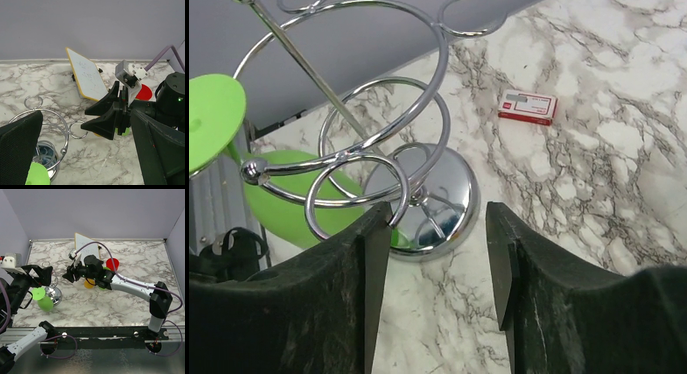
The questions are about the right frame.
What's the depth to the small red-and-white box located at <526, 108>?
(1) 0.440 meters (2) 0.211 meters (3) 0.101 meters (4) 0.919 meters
(1) 0.440 meters
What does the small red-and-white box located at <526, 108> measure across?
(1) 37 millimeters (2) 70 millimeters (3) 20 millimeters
(1) 37 millimeters
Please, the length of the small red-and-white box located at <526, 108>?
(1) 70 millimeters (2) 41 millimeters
(1) 70 millimeters
